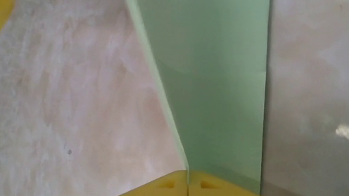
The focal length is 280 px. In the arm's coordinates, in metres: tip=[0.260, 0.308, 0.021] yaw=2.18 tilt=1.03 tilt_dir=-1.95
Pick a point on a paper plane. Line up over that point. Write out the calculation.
Paper plane: at (209, 35)
Going straight down, the gripper lands at: (213, 183)
Error right in the picture ≈ 0.007 m
Error up in the picture ≈ 0.057 m
Picture right, in the arm's axes = (cos(yaw), sin(yaw)) = (cos(2.18), sin(2.18)) = (-0.572, 0.820)
Picture up, in the arm's axes = (-sin(yaw), cos(yaw)) = (-0.820, -0.572)
Move = error right × picture right + error up × picture up = 0.007 × (-0.572, 0.820) + 0.057 × (-0.820, -0.572) = (-0.051, -0.027) m
Target = tip + move = (0.260, 0.308) + (-0.051, -0.027) = (0.209, 0.281) m
Length of the move = √((-0.051)² + (-0.027)²) = 0.058 m
Lined up to begin with (within 0.02 m)? 0.058 ≥ 0.02, so no
